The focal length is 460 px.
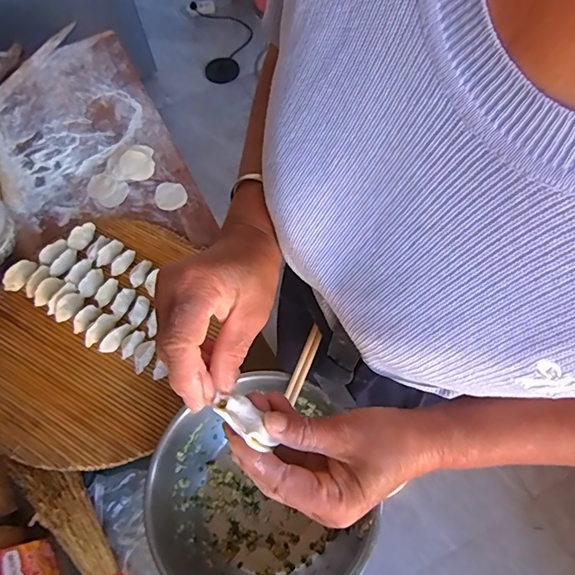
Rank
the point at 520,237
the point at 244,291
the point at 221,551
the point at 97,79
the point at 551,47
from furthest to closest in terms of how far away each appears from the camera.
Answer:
the point at 97,79, the point at 221,551, the point at 244,291, the point at 520,237, the point at 551,47

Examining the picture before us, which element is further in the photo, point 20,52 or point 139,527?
point 20,52

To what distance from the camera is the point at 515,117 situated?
0.586 ft

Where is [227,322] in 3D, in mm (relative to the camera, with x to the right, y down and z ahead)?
(-39, 22, 292)

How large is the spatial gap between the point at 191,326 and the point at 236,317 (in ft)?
0.124

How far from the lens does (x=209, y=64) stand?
71.78 inches

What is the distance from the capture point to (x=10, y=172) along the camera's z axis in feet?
2.836

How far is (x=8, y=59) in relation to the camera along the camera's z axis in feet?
3.288

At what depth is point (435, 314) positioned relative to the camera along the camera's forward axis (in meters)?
0.234

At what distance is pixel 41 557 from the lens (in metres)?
0.582

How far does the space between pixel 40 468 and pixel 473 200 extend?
64.2cm

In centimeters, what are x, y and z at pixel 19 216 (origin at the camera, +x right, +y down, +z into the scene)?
(-48.8, -12.9, 83.1)

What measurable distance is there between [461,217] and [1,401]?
0.690 m

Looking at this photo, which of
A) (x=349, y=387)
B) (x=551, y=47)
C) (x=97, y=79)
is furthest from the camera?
(x=97, y=79)

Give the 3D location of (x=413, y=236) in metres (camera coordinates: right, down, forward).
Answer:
(0.064, -0.026, 0.230)

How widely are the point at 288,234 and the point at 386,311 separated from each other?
8.1 cm

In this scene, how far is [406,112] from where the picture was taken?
0.694 ft

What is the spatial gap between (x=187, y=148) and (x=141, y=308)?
1.194 meters

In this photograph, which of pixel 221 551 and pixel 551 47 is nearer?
pixel 551 47

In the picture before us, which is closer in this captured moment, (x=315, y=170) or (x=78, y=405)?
(x=315, y=170)

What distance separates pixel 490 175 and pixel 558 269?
4.9 cm

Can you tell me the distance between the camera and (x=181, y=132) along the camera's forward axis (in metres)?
1.734

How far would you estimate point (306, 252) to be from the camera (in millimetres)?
286
